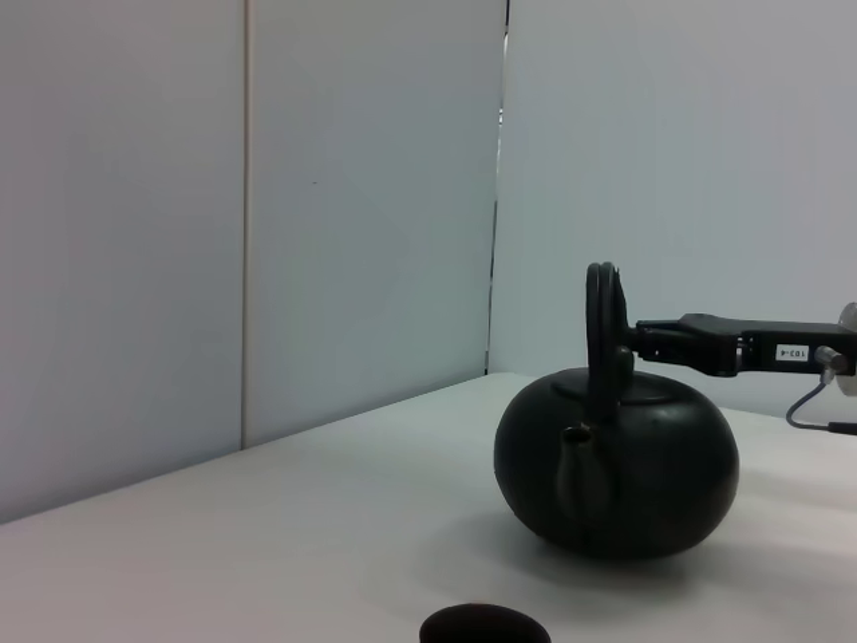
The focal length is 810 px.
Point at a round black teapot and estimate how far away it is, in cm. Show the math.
Location: (617, 458)
Opposite edges: (567, 547), (691, 332)
Size in pixels = sqrt((691 - 567)^2 + (547 - 332)^2) = 248 px
Actual size: about 13.4 cm
Distance from the camera = focal length * actual size / size in pixels = 810 * 13.4 / 248 = 43.8 cm
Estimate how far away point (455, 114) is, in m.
0.840
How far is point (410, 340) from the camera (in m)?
0.823
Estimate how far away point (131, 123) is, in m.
0.518
